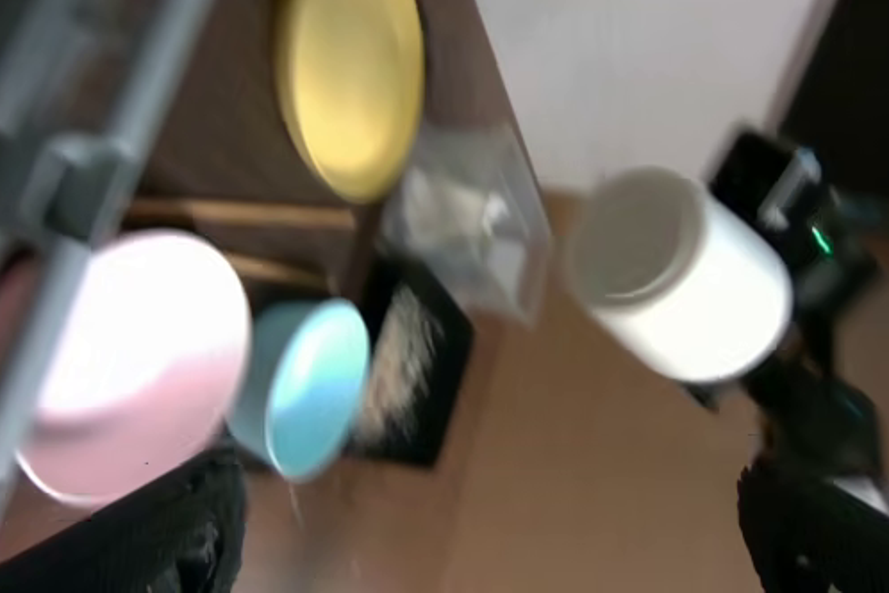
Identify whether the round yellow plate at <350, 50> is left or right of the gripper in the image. Left, as far as I can tell.
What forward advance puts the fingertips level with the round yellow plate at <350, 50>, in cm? 39.0 cm in the pointing direction.
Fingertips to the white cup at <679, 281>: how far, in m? About 0.123 m straight-line.
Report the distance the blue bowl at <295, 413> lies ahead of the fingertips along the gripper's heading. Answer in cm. 27.2 cm or so.
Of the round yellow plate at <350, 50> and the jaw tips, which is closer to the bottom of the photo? The jaw tips are closer to the bottom edge than the round yellow plate at <350, 50>.
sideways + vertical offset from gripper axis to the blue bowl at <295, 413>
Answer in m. It's 0.150 m left and 0.214 m down in the gripper's frame.
